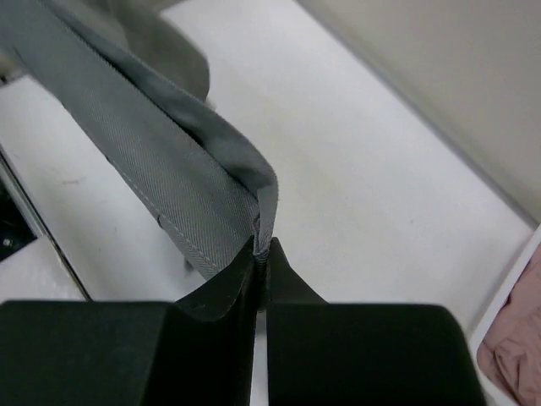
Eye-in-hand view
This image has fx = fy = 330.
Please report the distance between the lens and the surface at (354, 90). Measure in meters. Looks like 0.720 meters.
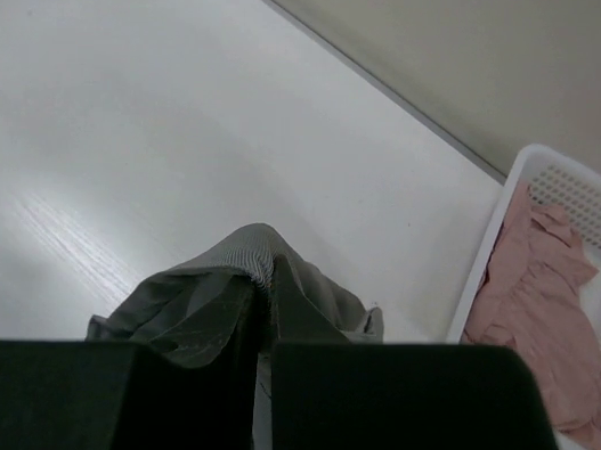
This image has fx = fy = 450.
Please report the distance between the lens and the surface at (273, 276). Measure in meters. Looks like 0.120 meters.
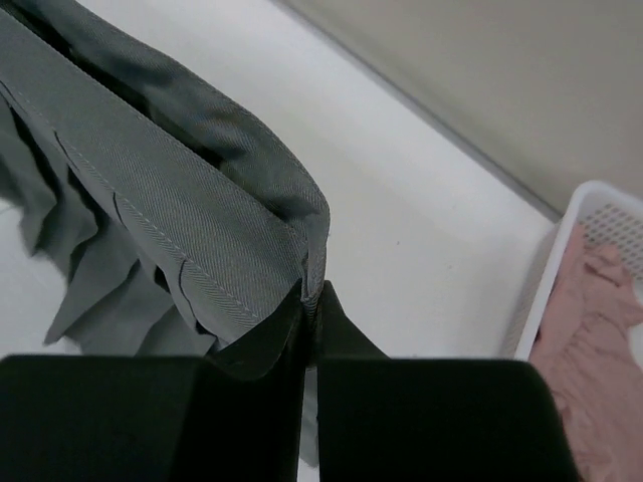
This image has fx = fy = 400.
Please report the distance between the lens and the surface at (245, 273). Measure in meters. Looks like 0.155 meters.
